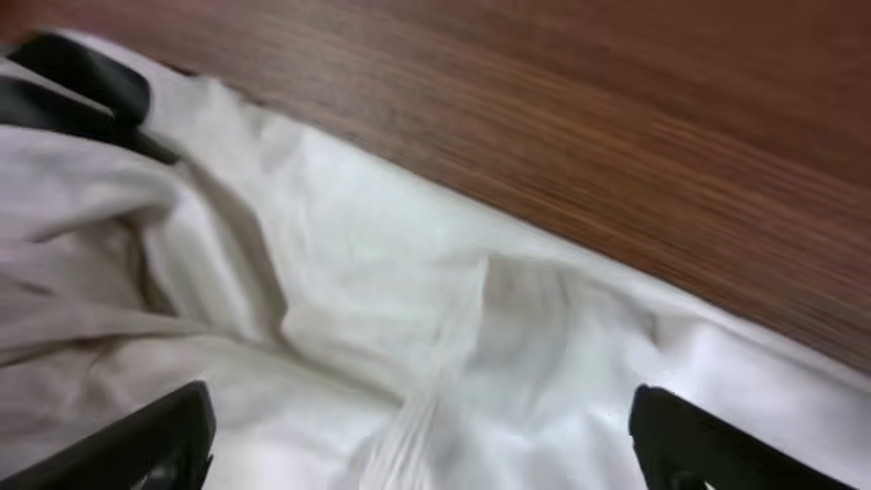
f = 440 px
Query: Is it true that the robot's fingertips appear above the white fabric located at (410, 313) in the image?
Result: no
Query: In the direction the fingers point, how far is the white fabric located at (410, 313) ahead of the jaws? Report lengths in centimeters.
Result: 7.1 centimeters
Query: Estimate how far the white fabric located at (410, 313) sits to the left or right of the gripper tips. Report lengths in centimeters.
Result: 0.8 centimeters to the left
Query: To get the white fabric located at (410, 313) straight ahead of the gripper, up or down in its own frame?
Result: down
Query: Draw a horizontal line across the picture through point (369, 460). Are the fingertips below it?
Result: no
